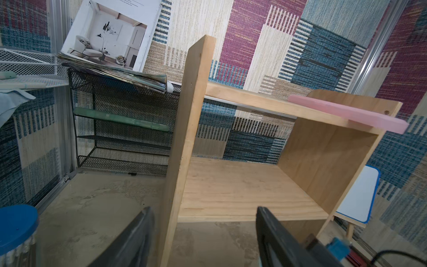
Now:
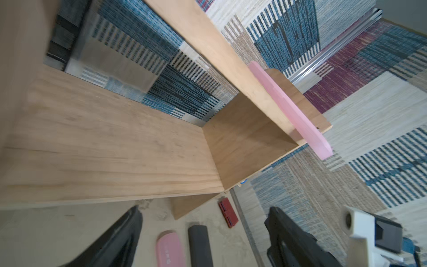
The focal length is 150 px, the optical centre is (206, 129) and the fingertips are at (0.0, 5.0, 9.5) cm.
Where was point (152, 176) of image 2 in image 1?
[251, 203]
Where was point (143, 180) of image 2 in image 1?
[245, 206]
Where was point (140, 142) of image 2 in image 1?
[233, 182]
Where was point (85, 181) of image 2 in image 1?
[212, 206]
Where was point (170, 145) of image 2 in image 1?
[256, 182]
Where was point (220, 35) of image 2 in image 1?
[258, 94]
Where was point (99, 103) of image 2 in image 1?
[202, 165]
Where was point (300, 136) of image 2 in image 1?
[364, 125]
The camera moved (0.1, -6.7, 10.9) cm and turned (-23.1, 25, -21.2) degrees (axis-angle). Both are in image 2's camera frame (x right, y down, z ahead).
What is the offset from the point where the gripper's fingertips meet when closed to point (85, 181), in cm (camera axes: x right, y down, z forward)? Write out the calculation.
In image 1: (212, 206)
Lens distortion: small
With the camera's turn undone = (212, 206) rotated by (23.1, -25, 21.2) degrees = (129, 129)
Shift in y = 129 - 181 = -52 px
Pixels from centre = 129 - 129 = 0 px
Depth = (focal length * move down - pixels from centre * move ahead) / shift = (150 * (-6.7) - 0 * 10.9) / (-52) = (-1005 - 0) / (-52) = -1005 / (-52) = 19.3 cm
Right of the camera ≈ -15.7 cm
Down from the camera ≈ 6.3 cm
Offset = (right, down, depth) - fingertips = (-15.7, 6.3, 19.3) - (0.0, 5.0, 9.5) = (-15.7, 1.3, 9.8) cm
Between the fingers? no
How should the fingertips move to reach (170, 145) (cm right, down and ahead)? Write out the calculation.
In image 1: (256, 182)
Lens distortion: small, but non-square pixels can throw off triangulation
Depth ≈ 33.3 cm
Right of the camera ≈ -7.9 cm
Down from the camera ≈ 3.3 cm
Offset = (right, down, depth) - fingertips = (-7.9, 3.3, 33.3) - (0.0, 5.0, 9.5) = (-7.9, -1.7, 23.8) cm
Between the fingers? no
